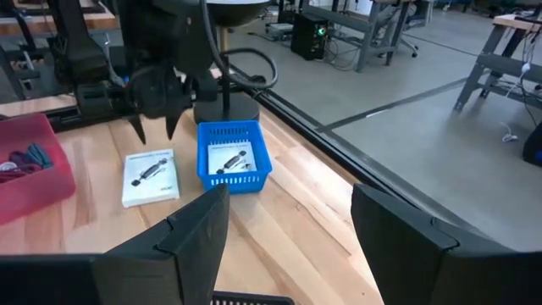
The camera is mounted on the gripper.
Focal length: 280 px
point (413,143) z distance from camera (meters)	2.09
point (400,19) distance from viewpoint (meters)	3.16
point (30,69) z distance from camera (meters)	2.09
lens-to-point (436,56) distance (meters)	3.86
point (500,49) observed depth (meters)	2.36
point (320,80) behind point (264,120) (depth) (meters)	2.33
